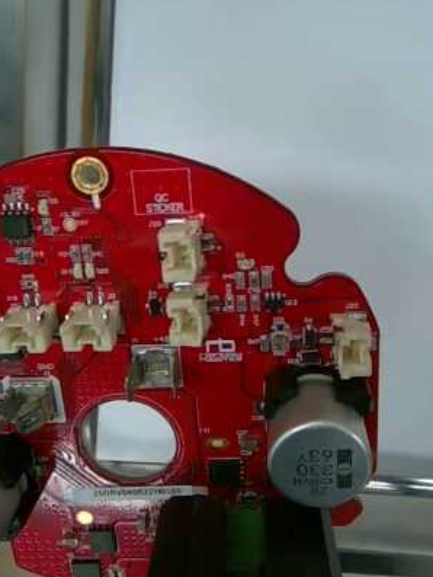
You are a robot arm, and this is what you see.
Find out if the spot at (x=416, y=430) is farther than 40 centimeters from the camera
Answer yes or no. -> no
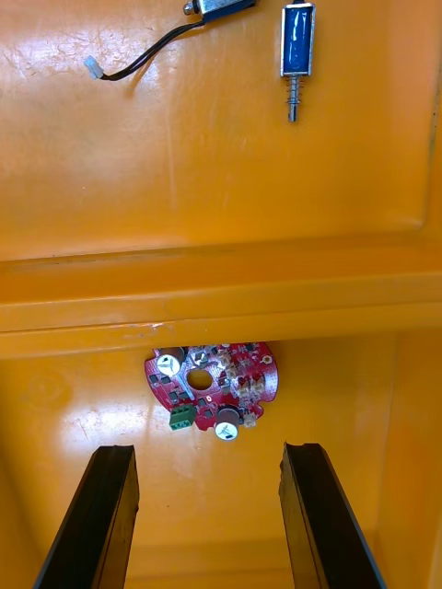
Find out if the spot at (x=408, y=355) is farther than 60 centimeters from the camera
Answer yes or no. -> no
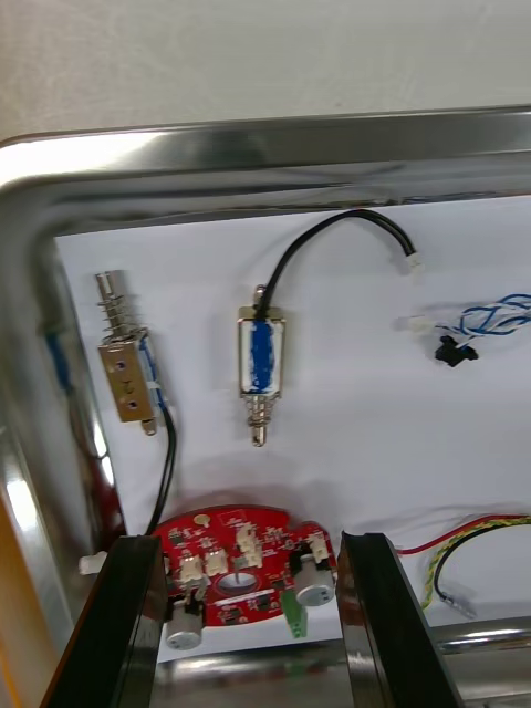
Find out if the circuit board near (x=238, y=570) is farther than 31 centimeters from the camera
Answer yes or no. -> no
